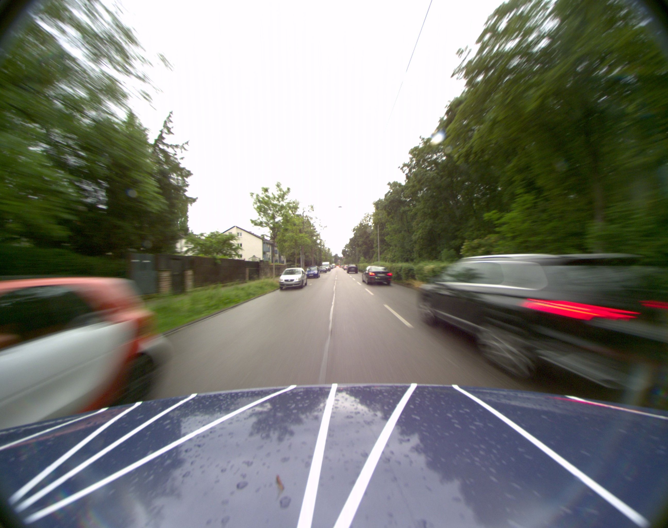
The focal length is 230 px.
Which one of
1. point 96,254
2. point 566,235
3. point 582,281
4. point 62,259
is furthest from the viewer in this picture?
point 566,235

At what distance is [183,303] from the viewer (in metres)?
8.19

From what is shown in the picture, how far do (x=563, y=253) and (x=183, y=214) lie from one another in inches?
1170

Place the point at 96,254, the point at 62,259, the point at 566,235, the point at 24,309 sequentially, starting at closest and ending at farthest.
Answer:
the point at 24,309 < the point at 62,259 < the point at 96,254 < the point at 566,235

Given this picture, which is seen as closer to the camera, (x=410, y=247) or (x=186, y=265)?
(x=186, y=265)

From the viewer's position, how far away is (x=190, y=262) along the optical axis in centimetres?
1383

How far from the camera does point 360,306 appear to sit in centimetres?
922

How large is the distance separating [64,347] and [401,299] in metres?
10.5

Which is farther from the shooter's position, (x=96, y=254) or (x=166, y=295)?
(x=96, y=254)

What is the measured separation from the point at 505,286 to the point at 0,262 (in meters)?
11.3

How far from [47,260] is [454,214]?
113ft

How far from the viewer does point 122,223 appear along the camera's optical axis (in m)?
9.85

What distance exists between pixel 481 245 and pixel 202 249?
947 inches

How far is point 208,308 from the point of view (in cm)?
865

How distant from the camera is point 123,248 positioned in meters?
10.6

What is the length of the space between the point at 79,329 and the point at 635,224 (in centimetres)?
1518

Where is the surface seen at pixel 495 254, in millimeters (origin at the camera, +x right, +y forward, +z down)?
(12524, 18314, -938)

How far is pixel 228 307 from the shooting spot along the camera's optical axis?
969cm

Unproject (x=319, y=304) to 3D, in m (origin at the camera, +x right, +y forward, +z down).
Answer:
(-0.68, 9.92, 1.60)

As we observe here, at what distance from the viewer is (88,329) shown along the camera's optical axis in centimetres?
234

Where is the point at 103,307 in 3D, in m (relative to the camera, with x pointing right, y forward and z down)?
(-2.45, 2.48, 0.44)

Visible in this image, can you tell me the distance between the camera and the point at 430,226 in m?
27.5

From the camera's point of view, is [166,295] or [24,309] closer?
[24,309]
